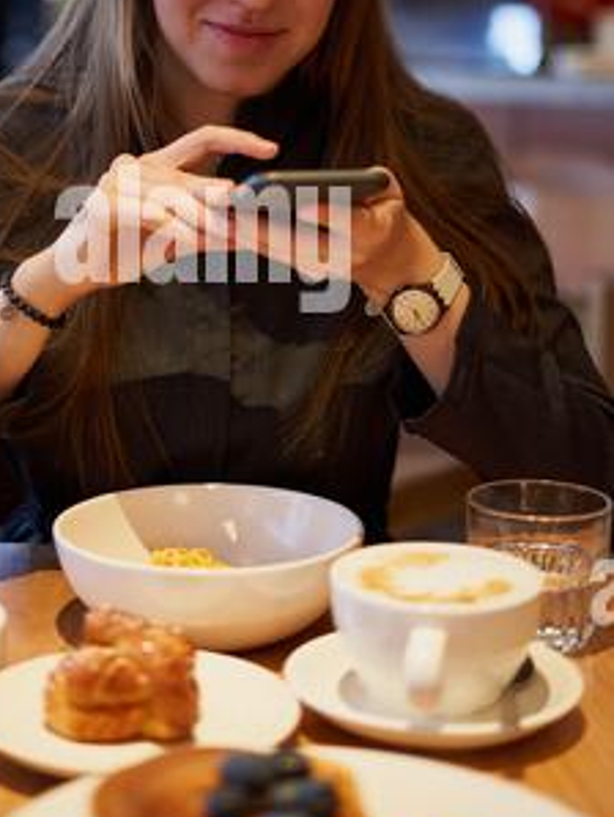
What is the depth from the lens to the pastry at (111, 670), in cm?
100.9
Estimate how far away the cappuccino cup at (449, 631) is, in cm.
101.7
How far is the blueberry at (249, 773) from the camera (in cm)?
83.9
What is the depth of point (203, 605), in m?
1.317
